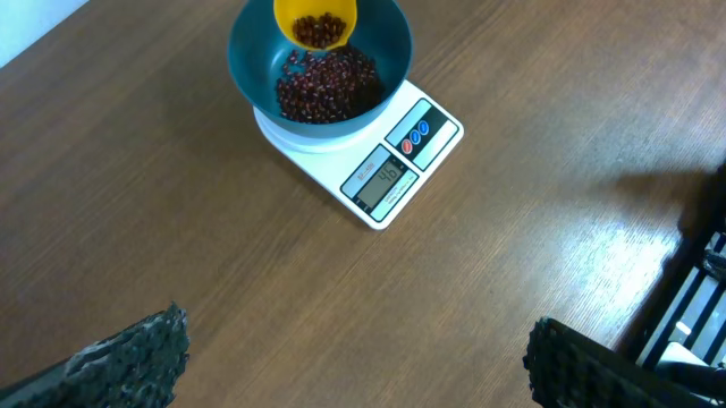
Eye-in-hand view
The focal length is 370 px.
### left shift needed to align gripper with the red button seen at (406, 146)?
No

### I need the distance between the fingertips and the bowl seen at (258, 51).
0.351m

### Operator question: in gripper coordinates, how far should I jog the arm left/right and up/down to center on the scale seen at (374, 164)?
Right: 0.012m / down: 0.062m

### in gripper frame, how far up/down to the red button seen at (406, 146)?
Down: 0.046m

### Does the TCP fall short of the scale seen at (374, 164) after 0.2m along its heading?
Yes

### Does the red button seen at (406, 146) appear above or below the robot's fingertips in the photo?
Above

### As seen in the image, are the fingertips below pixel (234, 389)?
No

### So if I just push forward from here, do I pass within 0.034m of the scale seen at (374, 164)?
No

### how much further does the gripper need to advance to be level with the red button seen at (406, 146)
0.314m

